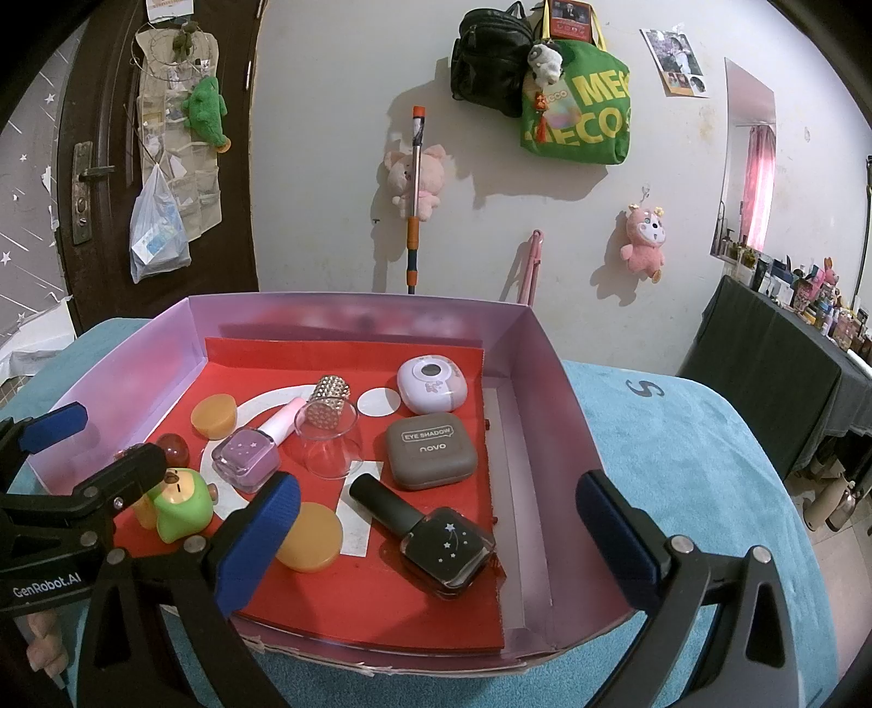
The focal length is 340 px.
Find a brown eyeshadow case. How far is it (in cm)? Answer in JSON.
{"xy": [431, 450], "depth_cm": 18.3}
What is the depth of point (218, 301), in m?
0.252
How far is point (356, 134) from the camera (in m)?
0.869
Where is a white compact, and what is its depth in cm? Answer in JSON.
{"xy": [431, 384], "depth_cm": 22.3}
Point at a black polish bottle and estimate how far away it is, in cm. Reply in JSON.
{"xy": [436, 536], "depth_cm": 13.7}
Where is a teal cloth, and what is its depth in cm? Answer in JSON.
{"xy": [680, 463], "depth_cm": 20.0}
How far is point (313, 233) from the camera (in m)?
1.089
